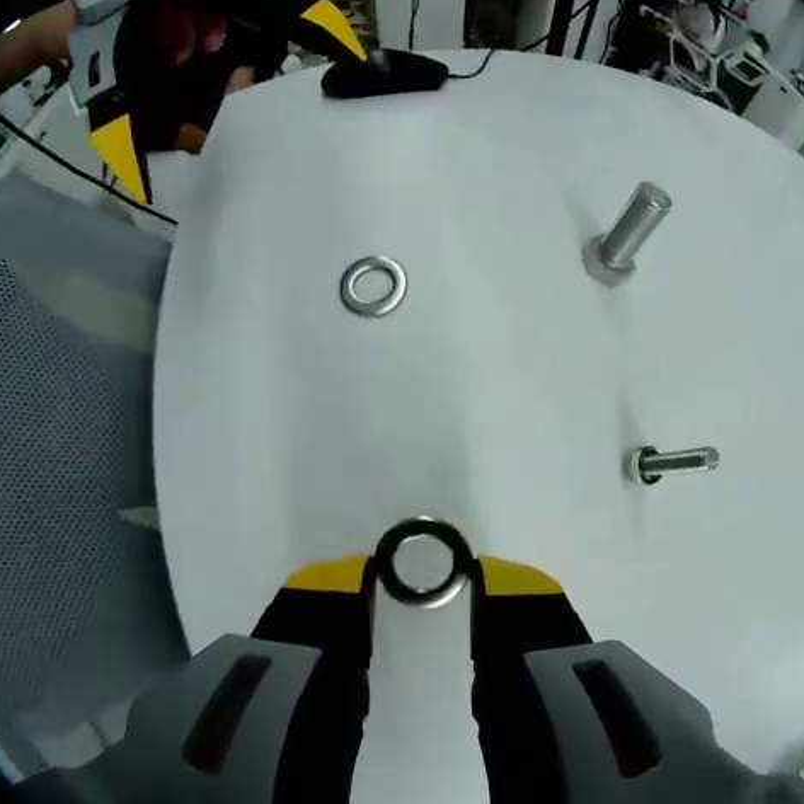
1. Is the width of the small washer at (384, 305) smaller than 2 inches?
yes
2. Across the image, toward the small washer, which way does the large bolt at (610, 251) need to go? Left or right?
left
